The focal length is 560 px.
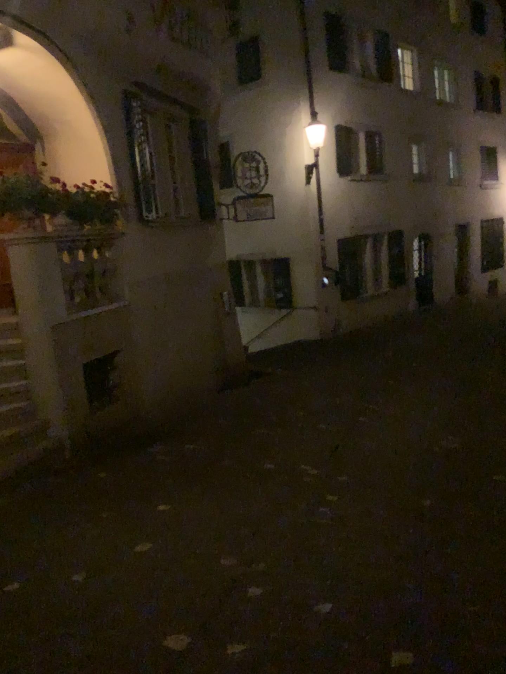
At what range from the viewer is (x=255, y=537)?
377 centimetres

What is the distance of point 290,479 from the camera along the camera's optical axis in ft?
16.0

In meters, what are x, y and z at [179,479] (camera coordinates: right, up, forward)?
(-0.64, -1.32, 4.92)

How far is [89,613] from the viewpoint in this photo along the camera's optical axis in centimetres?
291

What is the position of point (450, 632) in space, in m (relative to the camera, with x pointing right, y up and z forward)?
(0.93, -1.41, 2.60)

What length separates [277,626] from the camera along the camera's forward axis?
273 centimetres

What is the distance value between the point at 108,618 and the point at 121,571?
1.60 feet

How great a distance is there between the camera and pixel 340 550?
3482 mm

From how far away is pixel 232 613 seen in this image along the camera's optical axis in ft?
9.41

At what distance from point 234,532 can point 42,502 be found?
5.31 ft

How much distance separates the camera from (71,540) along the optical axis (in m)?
3.76

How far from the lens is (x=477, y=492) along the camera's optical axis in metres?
4.26

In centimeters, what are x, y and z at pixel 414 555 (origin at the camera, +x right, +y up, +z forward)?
(97, -136, 335)

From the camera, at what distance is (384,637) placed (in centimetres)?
258
